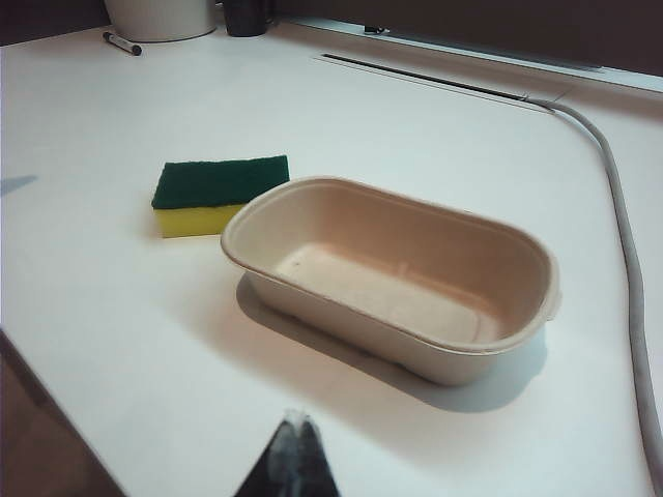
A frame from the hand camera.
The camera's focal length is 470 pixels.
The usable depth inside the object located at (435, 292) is 5.0 centimeters.
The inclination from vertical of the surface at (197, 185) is 90°.
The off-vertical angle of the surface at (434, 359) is 15°.
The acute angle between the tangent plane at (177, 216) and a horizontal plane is 89°.
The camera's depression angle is 37°.
